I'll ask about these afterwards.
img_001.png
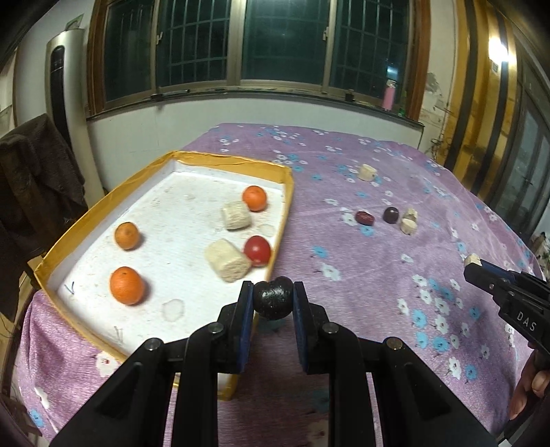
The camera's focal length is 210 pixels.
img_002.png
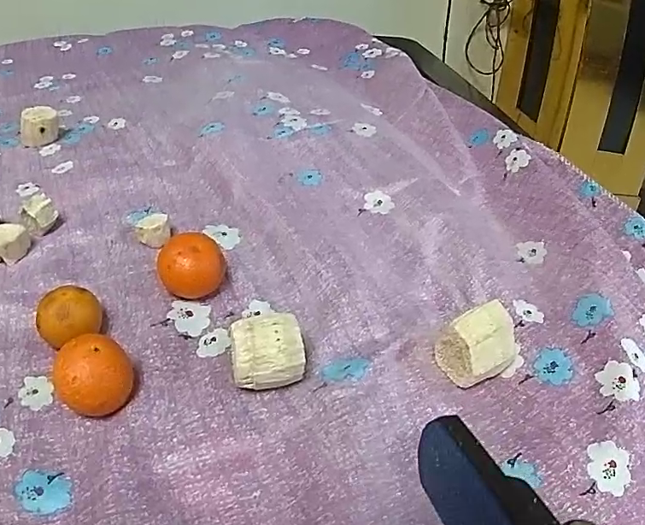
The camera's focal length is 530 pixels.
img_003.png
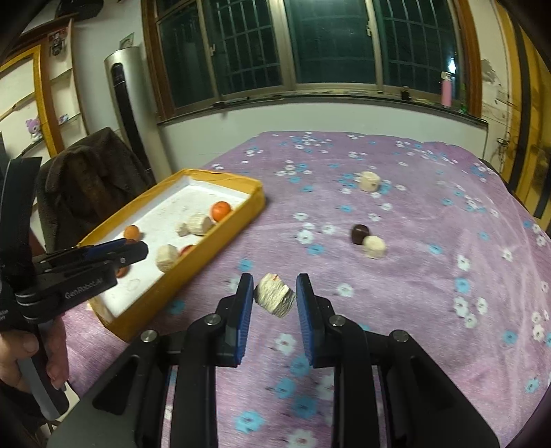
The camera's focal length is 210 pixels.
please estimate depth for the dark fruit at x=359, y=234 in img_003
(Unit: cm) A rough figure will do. 24
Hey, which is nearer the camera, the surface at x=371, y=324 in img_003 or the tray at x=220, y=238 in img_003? surface at x=371, y=324 in img_003
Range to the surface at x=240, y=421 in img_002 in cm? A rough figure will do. 20
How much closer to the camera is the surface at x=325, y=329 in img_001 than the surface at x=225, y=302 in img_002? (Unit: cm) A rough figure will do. 19
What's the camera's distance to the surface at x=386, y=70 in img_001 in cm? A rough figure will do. 104
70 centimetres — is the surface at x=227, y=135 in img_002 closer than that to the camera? Yes
